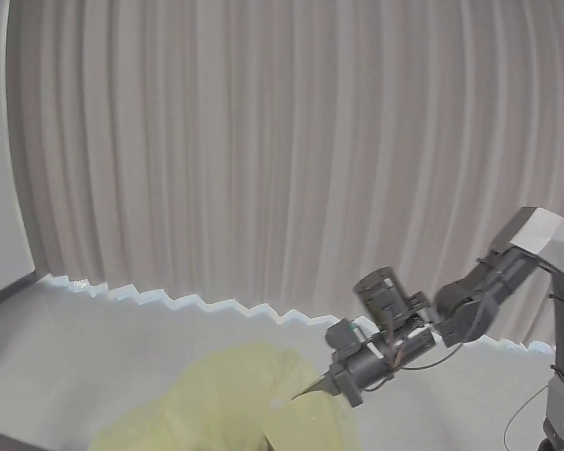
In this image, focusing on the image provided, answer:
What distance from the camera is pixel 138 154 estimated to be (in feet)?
4.278

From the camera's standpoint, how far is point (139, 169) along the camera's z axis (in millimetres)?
1321

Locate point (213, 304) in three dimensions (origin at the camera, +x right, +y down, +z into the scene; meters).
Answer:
(-0.394, 0.455, 1.470)

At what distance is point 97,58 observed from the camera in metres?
1.157

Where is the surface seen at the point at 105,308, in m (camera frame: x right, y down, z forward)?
(-1.046, 0.461, 1.309)

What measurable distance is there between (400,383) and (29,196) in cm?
241.5

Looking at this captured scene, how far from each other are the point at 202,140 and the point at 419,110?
97.7 cm

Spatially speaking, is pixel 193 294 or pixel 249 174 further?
pixel 193 294

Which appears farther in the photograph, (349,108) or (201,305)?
(201,305)

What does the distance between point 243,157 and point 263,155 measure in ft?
0.322

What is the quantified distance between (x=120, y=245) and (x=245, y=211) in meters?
0.806

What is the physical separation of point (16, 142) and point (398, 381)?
101.98 inches

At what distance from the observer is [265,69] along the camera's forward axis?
3.899 feet

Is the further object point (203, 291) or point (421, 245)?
point (203, 291)

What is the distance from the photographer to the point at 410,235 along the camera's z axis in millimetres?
1268

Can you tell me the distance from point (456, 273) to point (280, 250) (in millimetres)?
925

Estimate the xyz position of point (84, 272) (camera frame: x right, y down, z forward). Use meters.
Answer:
(-1.279, 0.252, 1.425)

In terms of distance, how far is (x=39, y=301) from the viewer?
1.256 m

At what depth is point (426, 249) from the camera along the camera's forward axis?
128.2cm

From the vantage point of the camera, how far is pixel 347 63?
112.4 centimetres

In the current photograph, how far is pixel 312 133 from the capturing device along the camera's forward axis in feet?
4.116
